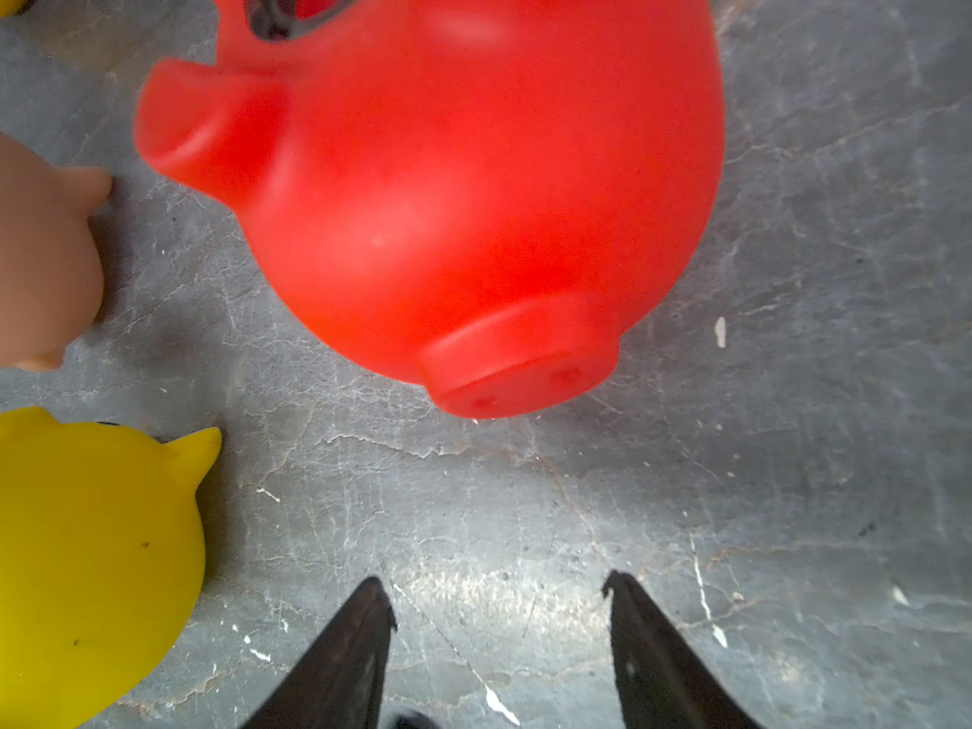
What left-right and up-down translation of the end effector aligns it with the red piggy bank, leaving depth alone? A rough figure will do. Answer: You'd go 6mm to the left and 86mm up.
